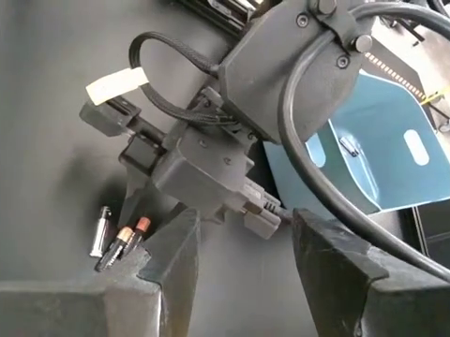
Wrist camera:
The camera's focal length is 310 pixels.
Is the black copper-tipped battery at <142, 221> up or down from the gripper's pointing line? Down
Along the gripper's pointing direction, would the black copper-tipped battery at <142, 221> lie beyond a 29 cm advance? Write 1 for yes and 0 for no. 0
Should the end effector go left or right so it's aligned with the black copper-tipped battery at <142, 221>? Left
